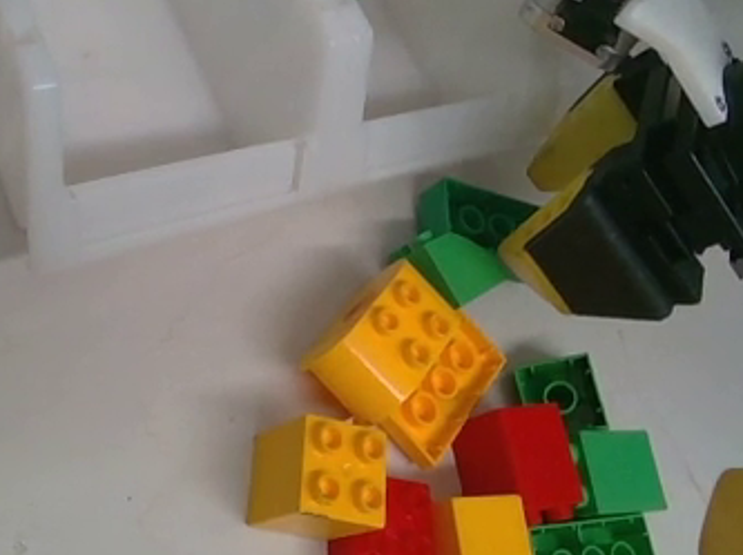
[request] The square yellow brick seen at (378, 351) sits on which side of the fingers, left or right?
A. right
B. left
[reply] A
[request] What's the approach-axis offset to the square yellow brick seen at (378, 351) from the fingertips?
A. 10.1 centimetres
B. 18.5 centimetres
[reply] B
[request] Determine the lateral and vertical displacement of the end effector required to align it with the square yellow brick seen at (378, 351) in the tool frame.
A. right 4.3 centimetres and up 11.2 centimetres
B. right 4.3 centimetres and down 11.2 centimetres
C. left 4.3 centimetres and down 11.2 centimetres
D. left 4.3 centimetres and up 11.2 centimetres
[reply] B
